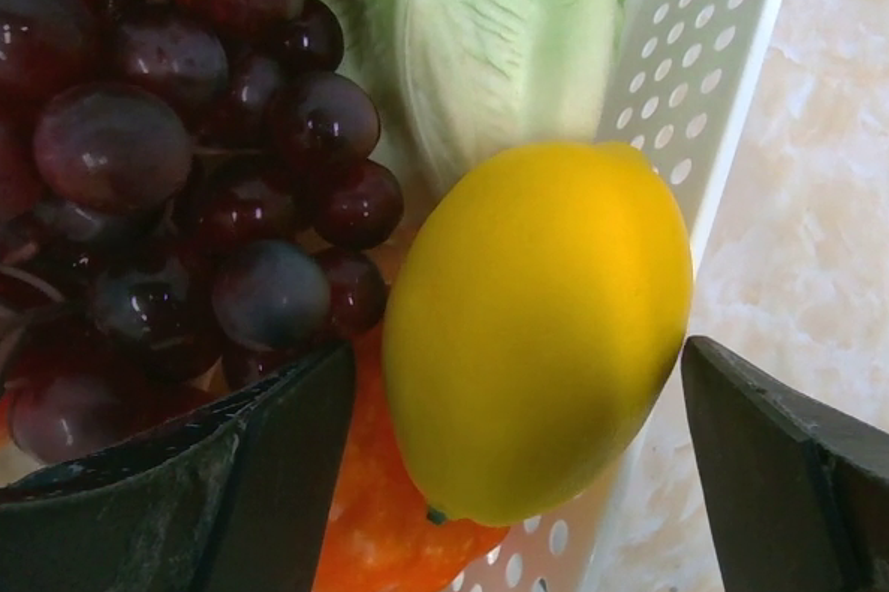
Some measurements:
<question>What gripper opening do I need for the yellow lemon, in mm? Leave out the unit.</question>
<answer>61</answer>
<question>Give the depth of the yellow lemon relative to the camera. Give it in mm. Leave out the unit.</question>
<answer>116</answer>
